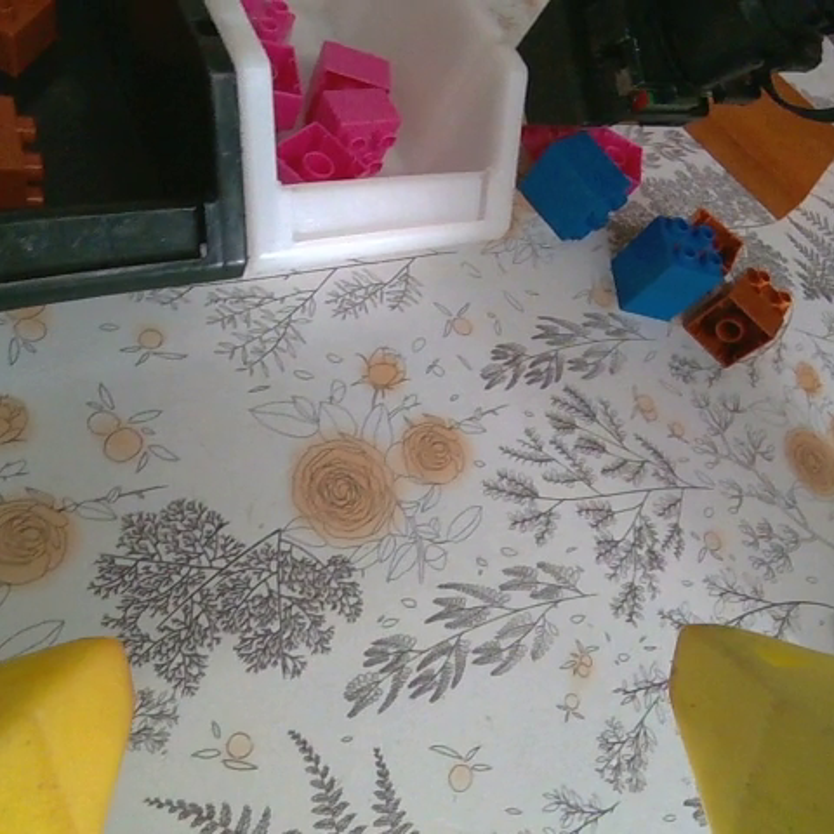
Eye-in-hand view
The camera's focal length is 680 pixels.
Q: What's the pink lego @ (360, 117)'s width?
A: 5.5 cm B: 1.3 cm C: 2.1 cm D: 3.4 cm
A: D
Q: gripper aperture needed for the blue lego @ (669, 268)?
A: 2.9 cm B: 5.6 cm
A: B
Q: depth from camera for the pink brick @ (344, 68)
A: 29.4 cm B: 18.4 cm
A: A
